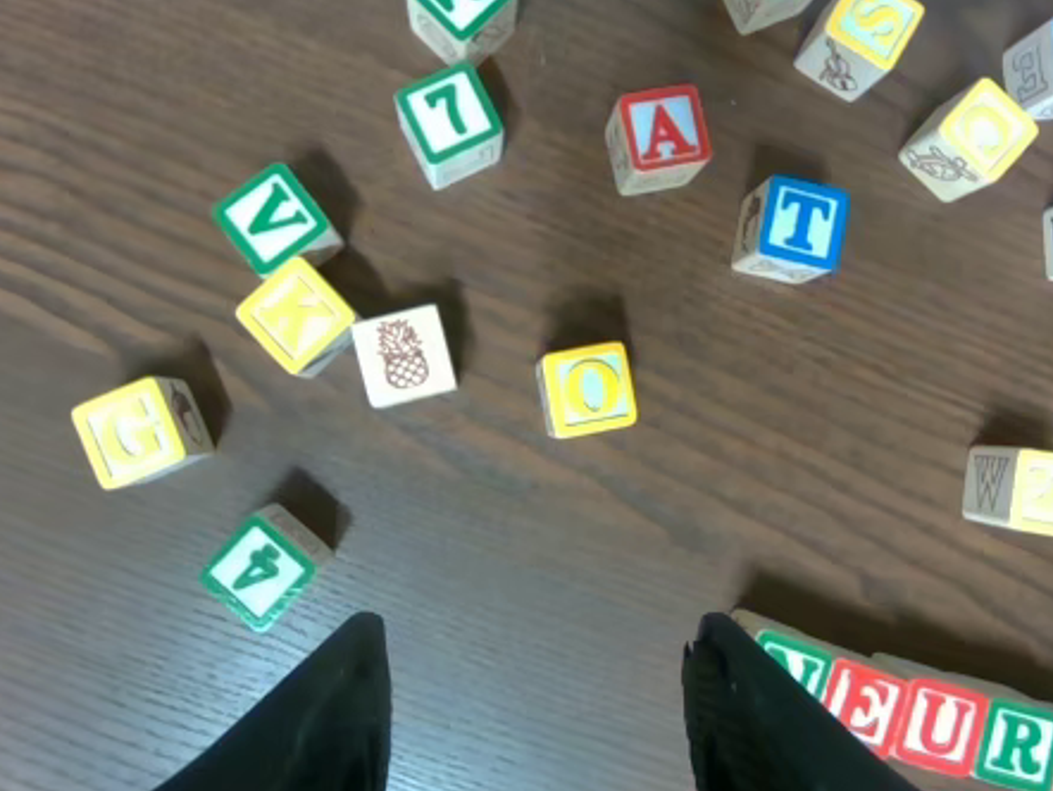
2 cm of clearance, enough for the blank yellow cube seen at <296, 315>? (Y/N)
N
